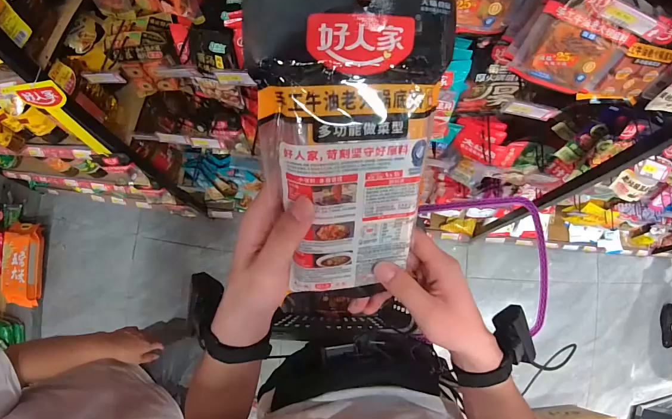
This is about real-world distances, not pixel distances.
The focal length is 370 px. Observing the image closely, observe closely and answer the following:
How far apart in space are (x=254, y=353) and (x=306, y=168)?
0.20 m

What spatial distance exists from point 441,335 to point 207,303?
0.21m

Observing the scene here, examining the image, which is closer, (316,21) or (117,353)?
(316,21)

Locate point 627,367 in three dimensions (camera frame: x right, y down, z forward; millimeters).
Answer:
(1539, 870, 1363)

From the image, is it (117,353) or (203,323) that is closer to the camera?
(203,323)

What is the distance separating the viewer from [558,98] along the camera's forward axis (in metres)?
0.85

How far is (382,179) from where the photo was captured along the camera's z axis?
0.25 m

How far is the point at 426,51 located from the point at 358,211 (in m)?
0.12

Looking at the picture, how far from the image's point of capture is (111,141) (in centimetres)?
80.9

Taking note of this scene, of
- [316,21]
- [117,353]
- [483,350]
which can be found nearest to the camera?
[316,21]

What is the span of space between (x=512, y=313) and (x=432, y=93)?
0.822ft

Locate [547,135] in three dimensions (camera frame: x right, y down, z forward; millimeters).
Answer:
(580, -206, 881)

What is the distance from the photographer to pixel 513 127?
894mm

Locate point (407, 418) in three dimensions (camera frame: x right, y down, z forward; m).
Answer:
(0.076, 0.236, 0.360)

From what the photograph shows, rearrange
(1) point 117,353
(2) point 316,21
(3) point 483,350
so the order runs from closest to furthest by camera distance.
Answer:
(2) point 316,21 < (3) point 483,350 < (1) point 117,353

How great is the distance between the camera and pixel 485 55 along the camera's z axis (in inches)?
26.11

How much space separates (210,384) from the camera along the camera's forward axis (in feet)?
1.10

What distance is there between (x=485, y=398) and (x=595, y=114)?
0.71 metres

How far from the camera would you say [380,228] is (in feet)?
0.91

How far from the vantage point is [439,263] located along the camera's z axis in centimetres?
30.5

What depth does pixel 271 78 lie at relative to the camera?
0.21 meters

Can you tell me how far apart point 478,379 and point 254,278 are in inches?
9.41
